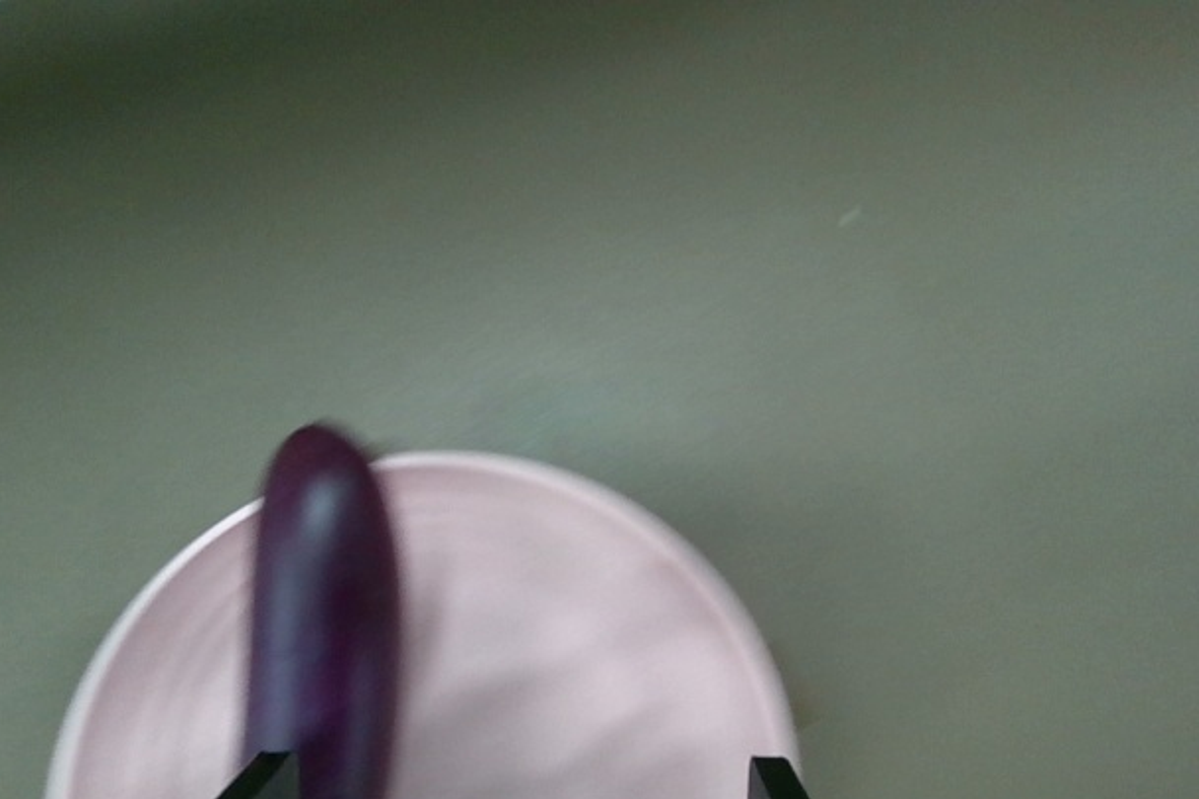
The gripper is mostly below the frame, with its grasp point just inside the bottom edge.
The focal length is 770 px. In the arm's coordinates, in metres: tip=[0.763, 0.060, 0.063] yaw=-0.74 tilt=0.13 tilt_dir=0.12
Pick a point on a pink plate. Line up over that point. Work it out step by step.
Pink plate: pixel (592, 689)
Where the gripper would land: (521, 691)
Error right in the image: about 0.022 m
Error up in the image: about 0.000 m
Image right, in the arm's axes = (cos(yaw), sin(yaw)) = (cos(-0.74), sin(-0.74)) = (0.738, -0.674)
Image up, in the arm's axes = (-sin(yaw), cos(yaw)) = (0.674, 0.738)
Move = error right * image right + error up * image up = 0.022 * (0.738, -0.674) + 0.000 * (0.674, 0.738) = (0.016, -0.015) m
New position = tip + move = (0.763, 0.060) + (0.016, -0.015) = (0.779, 0.045) m
Length of the move = sqrt(0.016^2 + (-0.015)^2) = 0.022 m
Lined up before the move (within 0.02 m)? 0.022 >= 0.02, so no
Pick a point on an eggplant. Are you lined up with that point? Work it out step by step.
Eggplant: pixel (324, 650)
Where the gripper would land: (521, 691)
Error right in the image: about -0.046 m
Error up in the image: about 0.024 m
Image right, in the arm's axes = (cos(yaw), sin(yaw)) = (cos(-0.74), sin(-0.74)) = (0.738, -0.674)
Image up, in the arm's axes = (-sin(yaw), cos(yaw)) = (0.674, 0.738)
Move = error right * image right + error up * image up = -0.046 * (0.738, -0.674) + 0.024 * (0.674, 0.738) = (-0.018, 0.049) m
New position = tip + move = (0.763, 0.060) + (-0.018, 0.049) = (0.745, 0.109) m
Length of the move = sqrt((-0.018)^2 + 0.049^2) = 0.052 m
Lined up (within 0.02 m)? 0.052 >= 0.02, so no
